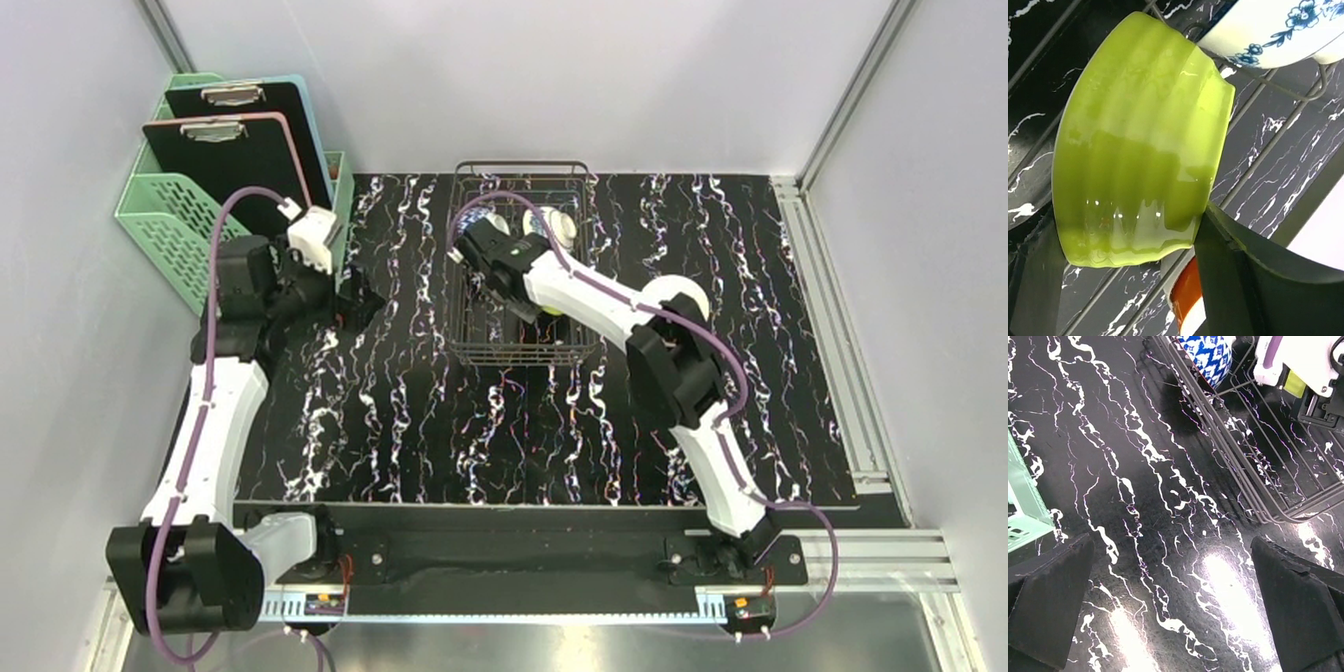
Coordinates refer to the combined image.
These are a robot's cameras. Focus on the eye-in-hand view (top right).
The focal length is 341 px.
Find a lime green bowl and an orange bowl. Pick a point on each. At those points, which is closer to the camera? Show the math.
Lime green bowl: pixel (1140, 145), depth ≈ 10.3 cm
Orange bowl: pixel (1188, 297), depth ≈ 27.3 cm
Comparison: 10.3 < 27.3
Closer to the camera: lime green bowl
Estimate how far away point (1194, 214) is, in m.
0.115
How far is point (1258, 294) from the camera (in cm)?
6.9
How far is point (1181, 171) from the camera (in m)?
0.107
